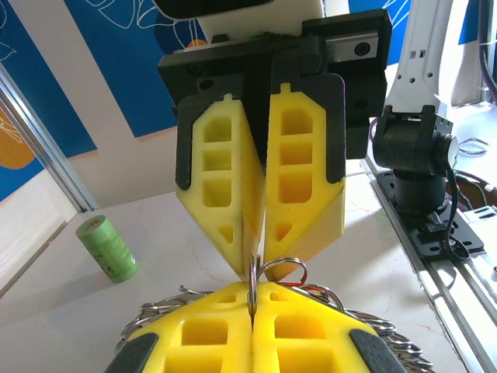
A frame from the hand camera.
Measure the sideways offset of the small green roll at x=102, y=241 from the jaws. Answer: left 22.6 centimetres
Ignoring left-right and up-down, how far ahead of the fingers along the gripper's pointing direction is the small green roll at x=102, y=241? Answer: around 30.9 centimetres
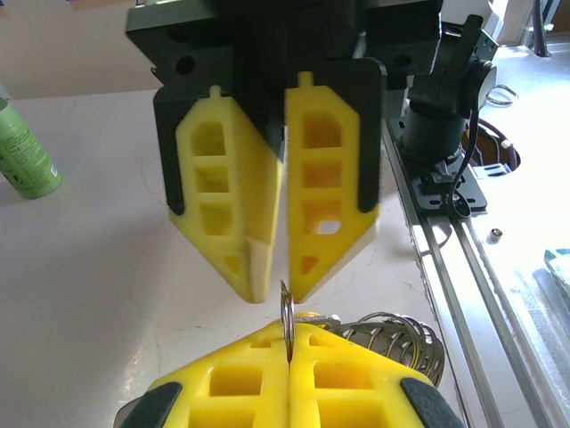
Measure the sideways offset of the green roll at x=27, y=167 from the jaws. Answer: left 30.0 centimetres
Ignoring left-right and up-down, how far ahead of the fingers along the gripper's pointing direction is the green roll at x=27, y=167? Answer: around 31.0 centimetres
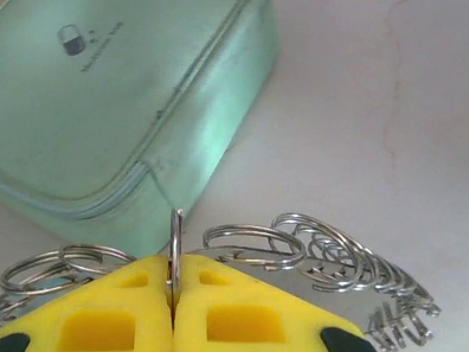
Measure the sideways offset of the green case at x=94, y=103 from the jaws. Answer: left 5.3 centimetres
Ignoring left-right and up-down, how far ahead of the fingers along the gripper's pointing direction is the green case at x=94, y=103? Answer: around 21.8 centimetres
